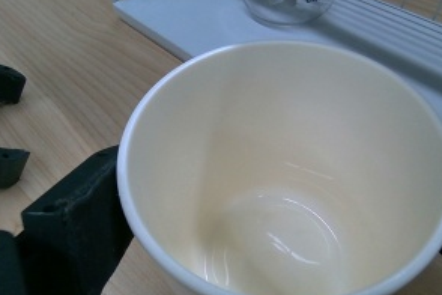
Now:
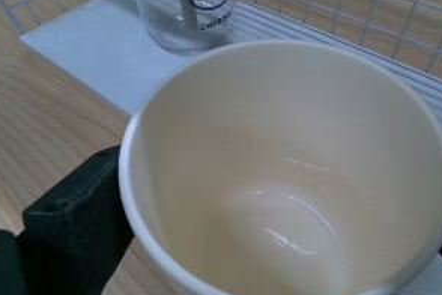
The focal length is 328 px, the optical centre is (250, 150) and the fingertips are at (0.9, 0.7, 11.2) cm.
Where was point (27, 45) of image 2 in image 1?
[121, 11]
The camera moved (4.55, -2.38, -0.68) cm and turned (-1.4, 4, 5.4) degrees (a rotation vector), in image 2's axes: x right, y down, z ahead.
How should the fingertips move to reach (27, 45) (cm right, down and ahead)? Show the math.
Match in image 1: (121, 11)
Lens distortion: small
Without the rotation = (121, 11) rotated by (1.4, -4, -5.4) degrees = (79, 11)
Shift in x = 79 - 27 = 52 px
Pixels from centre = 79 - 250 = -171 px
Depth = (focal length · move right - pixels from centre · move ahead) / shift = (328 · 4.55 - (-171) · (-0.68)) / 52 = (1492.4 - 116.28) / 52 = 1376.12 / 52 = 26.5 cm
Right of the camera ≈ -18.2 cm
Down from the camera ≈ -8.6 cm
Offset = (right, down, depth) - fingertips = (-18.2, -8.6, 26.5) - (0.9, 0.7, 11.2) = (-19.1, -9.3, 15.3) cm
Between the fingers? no
